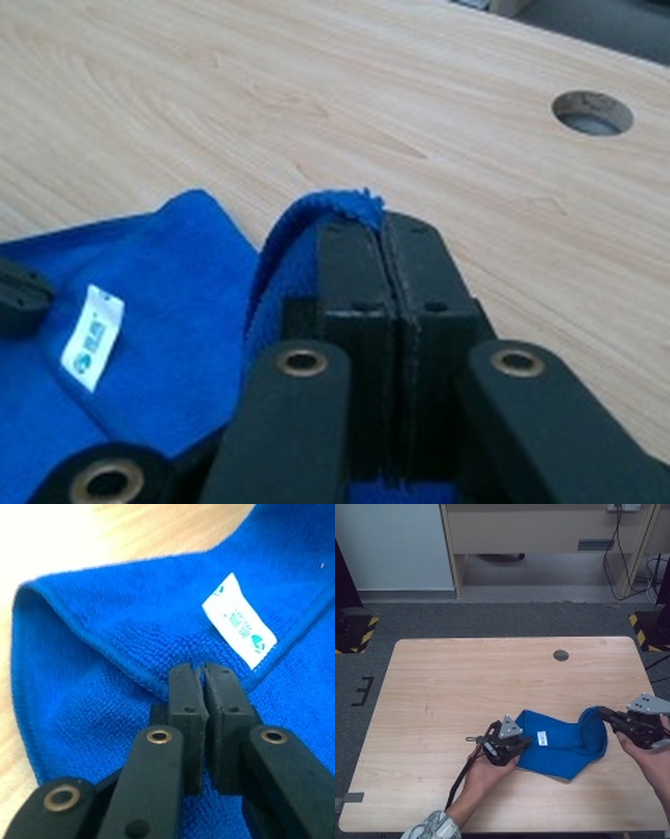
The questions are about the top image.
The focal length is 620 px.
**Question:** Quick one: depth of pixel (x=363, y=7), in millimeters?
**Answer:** 493

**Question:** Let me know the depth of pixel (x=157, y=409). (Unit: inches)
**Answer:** 9.6

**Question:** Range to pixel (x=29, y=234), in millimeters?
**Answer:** 322

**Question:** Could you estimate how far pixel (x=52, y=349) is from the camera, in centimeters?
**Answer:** 26.1

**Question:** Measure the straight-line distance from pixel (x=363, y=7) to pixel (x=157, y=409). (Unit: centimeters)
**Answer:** 37.2

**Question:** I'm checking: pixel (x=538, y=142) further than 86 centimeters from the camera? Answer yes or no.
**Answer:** no

